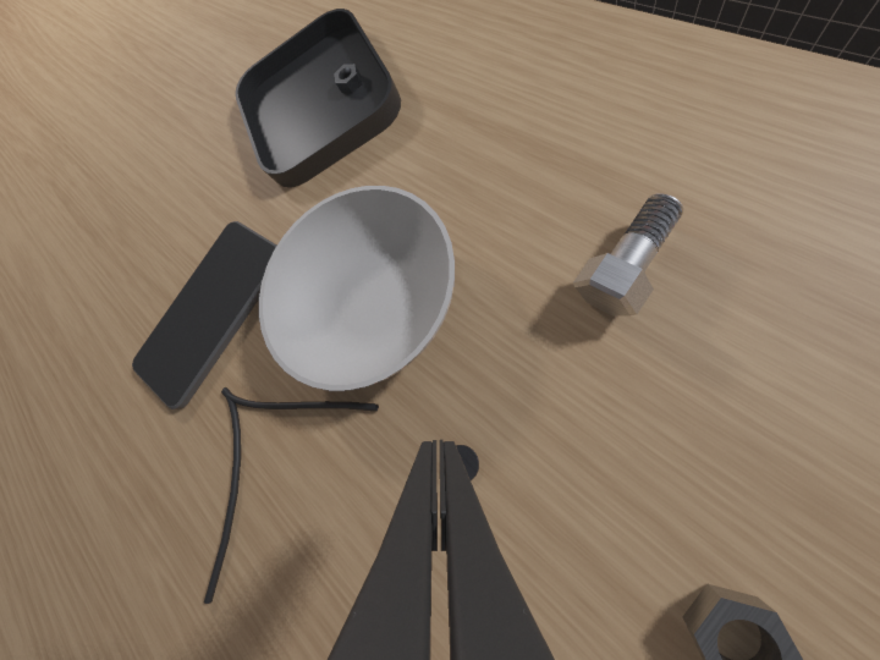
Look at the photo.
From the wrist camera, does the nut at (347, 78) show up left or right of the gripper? left
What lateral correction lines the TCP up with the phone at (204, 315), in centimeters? 17.9 centimeters to the left
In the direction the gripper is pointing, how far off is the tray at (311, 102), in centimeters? 24.6 centimeters
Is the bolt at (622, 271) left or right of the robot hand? right
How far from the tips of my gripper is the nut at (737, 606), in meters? 0.138 meters
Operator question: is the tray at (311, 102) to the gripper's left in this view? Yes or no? yes
